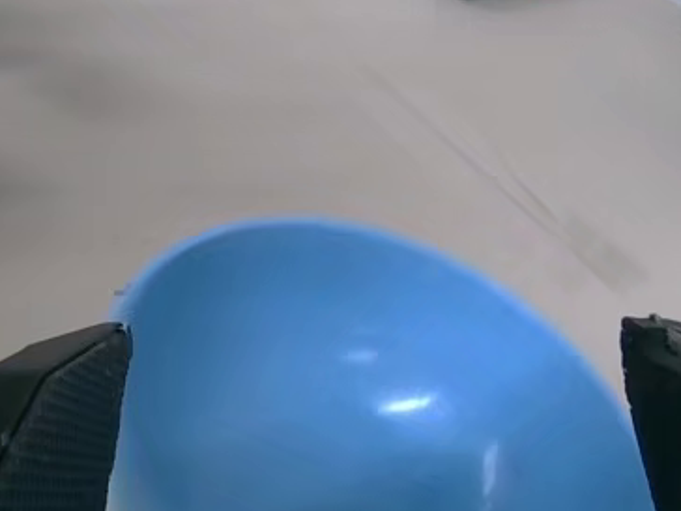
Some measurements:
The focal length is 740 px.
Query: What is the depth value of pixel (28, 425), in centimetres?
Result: 6.8 centimetres
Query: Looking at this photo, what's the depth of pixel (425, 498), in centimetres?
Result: 22.2 centimetres
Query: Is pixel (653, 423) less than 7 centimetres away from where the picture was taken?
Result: no
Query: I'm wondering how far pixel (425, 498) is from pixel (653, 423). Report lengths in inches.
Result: 5.5 inches
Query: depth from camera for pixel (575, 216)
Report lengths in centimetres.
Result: 39.1 centimetres
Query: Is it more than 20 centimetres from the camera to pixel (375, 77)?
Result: yes
